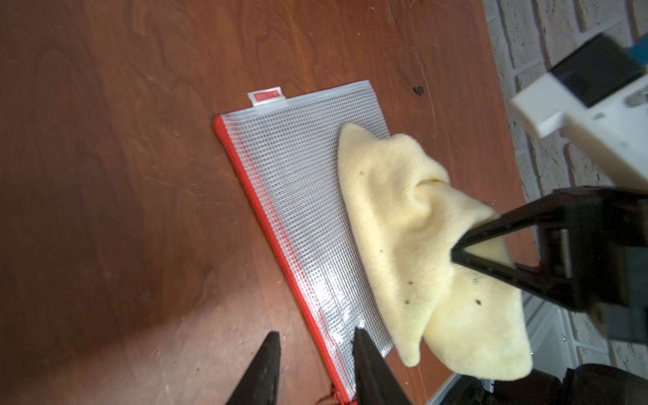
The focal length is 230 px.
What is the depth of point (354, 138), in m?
0.22
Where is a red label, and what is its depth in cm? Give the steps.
Pixel: (262, 96)
Edges: (254, 98), (278, 92)
Span in the image = sqrt((278 - 254)^2 + (98 - 92)^2) = 25 px
True span: about 2.1 cm
Depth = focal length * true span / span in the image = 230 * 2.1 / 25 = 19.3 cm
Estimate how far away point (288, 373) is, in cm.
17.6
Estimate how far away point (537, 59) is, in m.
0.44
